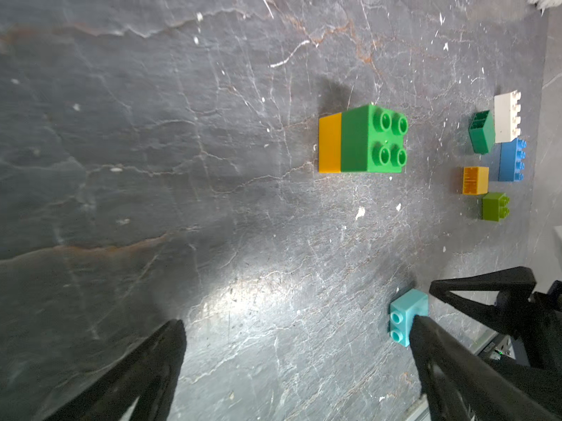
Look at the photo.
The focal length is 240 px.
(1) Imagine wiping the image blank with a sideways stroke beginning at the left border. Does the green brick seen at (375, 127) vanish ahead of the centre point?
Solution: no
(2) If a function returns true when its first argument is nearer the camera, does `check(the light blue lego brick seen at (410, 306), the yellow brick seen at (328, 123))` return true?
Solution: no
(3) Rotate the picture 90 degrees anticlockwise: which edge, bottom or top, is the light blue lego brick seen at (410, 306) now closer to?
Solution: top
